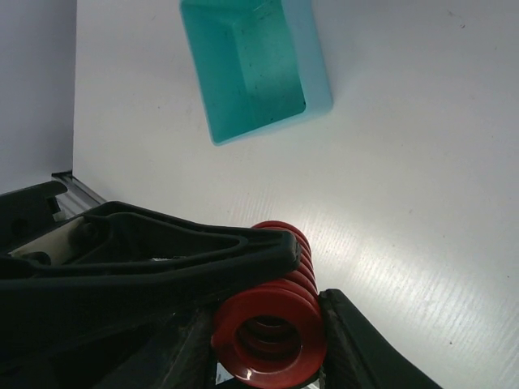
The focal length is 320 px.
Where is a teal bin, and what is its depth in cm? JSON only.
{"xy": [256, 48], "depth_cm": 33.7}
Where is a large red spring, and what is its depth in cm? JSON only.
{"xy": [269, 342], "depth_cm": 8.5}
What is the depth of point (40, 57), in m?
0.511
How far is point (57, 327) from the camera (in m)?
0.078
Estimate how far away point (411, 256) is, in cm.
29.2
